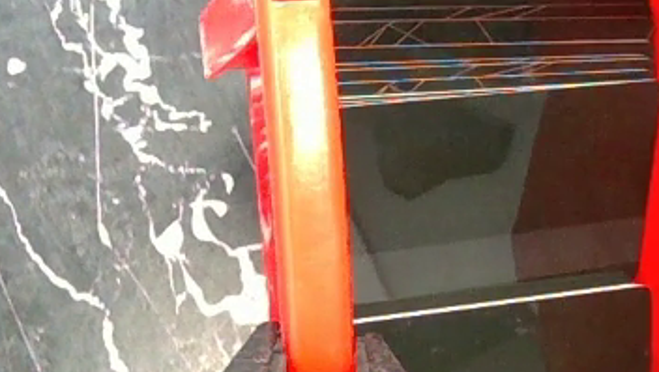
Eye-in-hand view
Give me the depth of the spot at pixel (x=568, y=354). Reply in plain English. The camera sees the spot at pixel (x=568, y=354) at a depth of 19.4 cm.
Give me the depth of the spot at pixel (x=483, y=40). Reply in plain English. The camera sees the spot at pixel (x=483, y=40) at a depth of 18.6 cm.
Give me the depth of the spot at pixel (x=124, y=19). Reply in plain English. The camera sees the spot at pixel (x=124, y=19) at a depth of 25.8 cm.
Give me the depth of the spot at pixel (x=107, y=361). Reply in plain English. The camera sees the spot at pixel (x=107, y=361) at a depth of 22.6 cm.
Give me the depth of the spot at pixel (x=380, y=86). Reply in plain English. The camera sees the spot at pixel (x=380, y=86) at a depth of 17.9 cm.
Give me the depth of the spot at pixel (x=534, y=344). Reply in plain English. The camera sees the spot at pixel (x=534, y=344) at a depth of 19.2 cm.
